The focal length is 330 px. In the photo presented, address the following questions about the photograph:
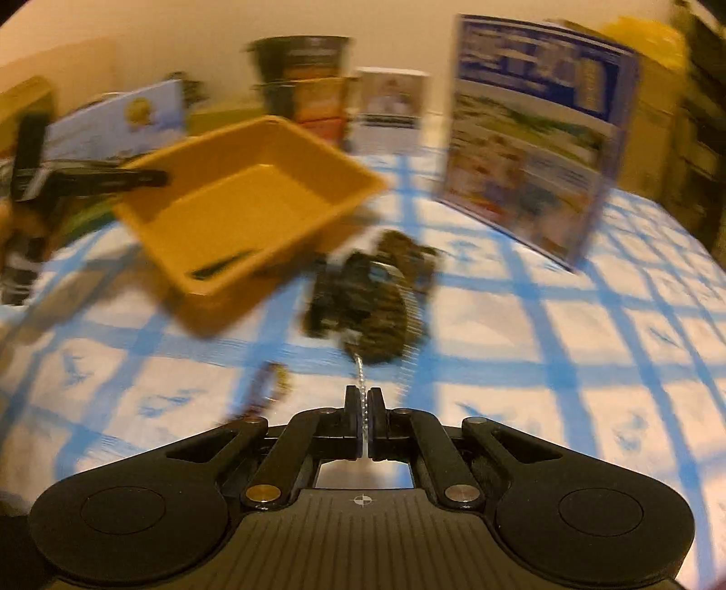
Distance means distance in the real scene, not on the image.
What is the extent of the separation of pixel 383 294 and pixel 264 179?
10.79 inches

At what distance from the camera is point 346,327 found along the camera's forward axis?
0.25 meters

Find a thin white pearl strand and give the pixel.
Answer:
(360, 372)

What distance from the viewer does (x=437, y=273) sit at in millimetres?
322

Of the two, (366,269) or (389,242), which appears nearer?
(366,269)

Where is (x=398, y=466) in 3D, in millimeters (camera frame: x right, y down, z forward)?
(21, 87, 179)

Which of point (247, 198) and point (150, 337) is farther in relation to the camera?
point (247, 198)

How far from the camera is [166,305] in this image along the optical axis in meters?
0.28

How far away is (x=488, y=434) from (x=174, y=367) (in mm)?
223

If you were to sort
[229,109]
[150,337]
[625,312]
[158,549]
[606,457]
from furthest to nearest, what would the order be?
[229,109]
[625,312]
[150,337]
[606,457]
[158,549]

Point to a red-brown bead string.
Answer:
(272, 386)

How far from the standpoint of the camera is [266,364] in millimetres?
232

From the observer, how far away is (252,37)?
880 millimetres

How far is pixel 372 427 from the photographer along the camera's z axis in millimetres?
97

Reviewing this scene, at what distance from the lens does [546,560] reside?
0.04m

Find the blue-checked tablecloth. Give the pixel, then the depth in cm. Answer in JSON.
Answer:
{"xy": [567, 363], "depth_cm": 24.0}

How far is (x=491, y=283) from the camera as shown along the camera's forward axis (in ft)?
1.04

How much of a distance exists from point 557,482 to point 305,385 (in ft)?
0.60

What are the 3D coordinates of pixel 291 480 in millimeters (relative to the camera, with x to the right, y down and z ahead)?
(-14, 33, 61)

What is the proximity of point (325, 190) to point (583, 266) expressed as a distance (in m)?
0.34
